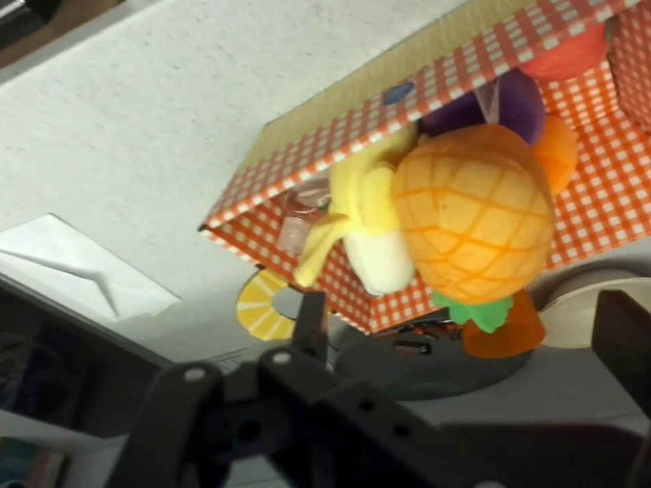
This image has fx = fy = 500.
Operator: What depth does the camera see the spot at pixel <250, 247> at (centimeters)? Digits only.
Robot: 32.0
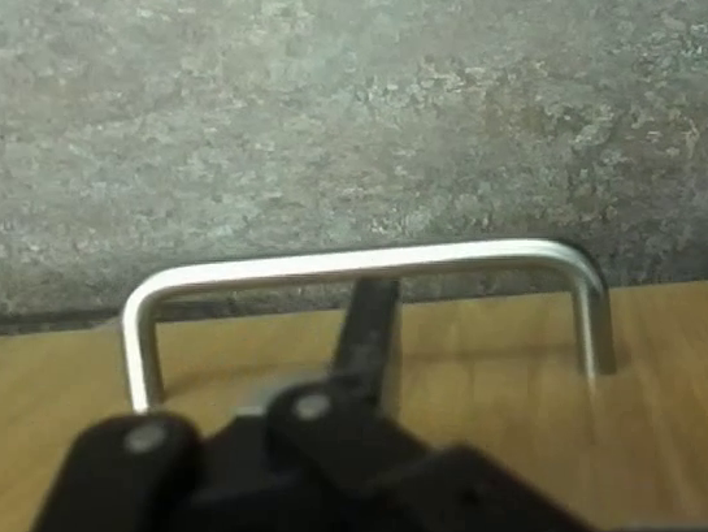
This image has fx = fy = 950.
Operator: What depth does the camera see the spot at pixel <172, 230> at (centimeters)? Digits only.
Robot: 100.9
